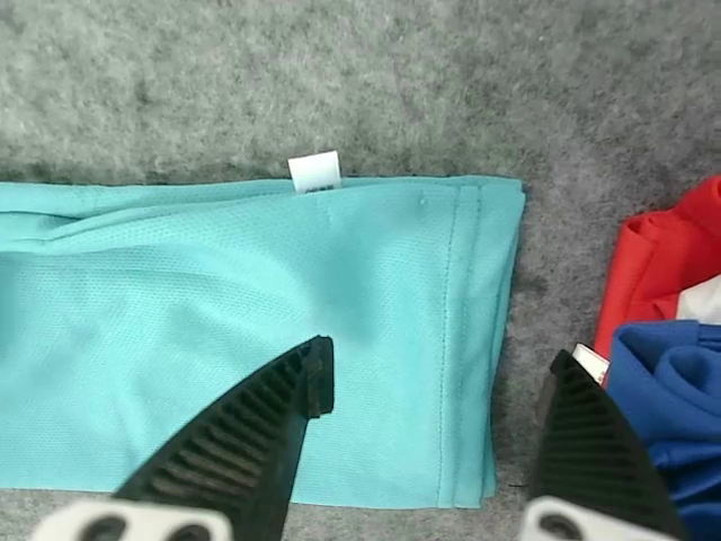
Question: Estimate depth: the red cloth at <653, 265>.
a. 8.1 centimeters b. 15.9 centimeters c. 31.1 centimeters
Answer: b

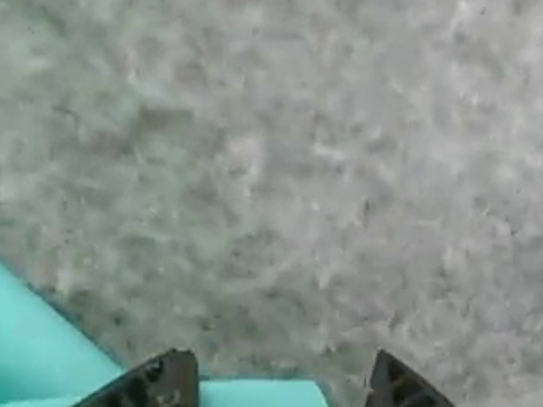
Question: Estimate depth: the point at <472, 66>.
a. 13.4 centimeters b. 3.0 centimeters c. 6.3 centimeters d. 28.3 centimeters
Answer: a

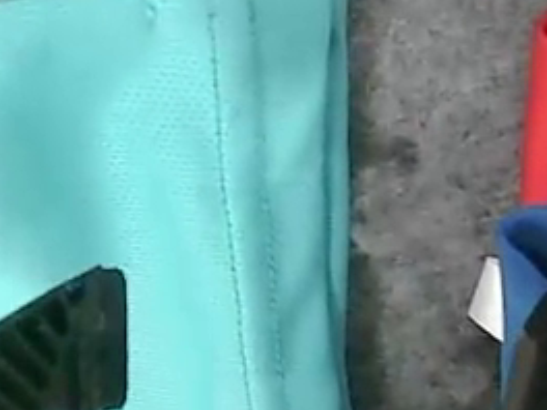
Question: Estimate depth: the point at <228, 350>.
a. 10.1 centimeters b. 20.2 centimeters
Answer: b

